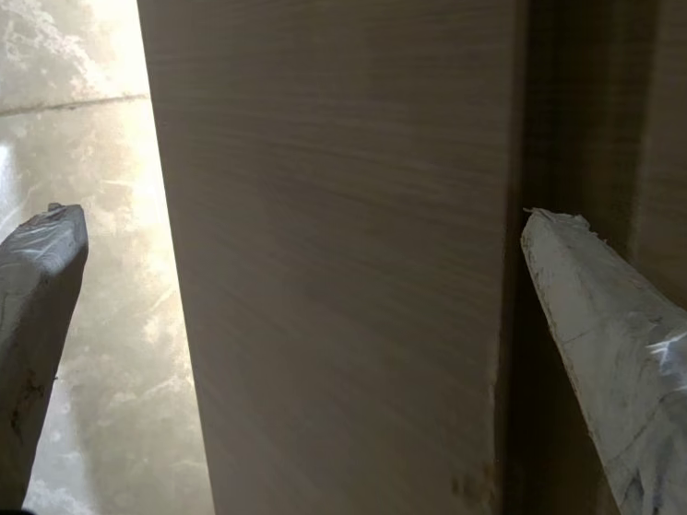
Q: Pixel (325, 186) and pixel (133, 118): which one is nearer to the camera?
1. pixel (133, 118) 2. pixel (325, 186)
A: 2. pixel (325, 186)
Q: From the camera's point of view, which is nearer: pixel (136, 294) or pixel (232, 381)?
1. pixel (232, 381) 2. pixel (136, 294)
A: 1. pixel (232, 381)
Q: What's the distance to pixel (151, 172) from the camera position?
1. 41 cm 2. 59 cm
A: 2. 59 cm
Q: From where this photo was taken, how far away is pixel (100, 396)?
1. 29 cm 2. 61 cm 3. 14 cm
A: 2. 61 cm
Q: What's the range from the camera to pixel (167, 513)?
1. 70 cm 2. 100 cm 3. 34 cm 4. 48 cm
A: 1. 70 cm
